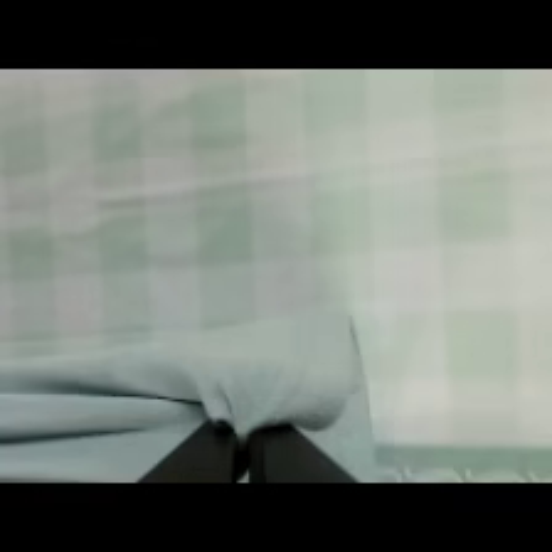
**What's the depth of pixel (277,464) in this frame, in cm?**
I'd estimate 14.2 cm.

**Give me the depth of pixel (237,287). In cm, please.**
Estimated at 38.5 cm.

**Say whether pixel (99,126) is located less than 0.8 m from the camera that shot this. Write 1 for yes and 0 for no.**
1

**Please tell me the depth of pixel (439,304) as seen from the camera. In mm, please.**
344 mm.

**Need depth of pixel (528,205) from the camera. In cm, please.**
Estimated at 33.2 cm.

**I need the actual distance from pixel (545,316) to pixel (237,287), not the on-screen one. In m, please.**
Roughly 0.188 m.

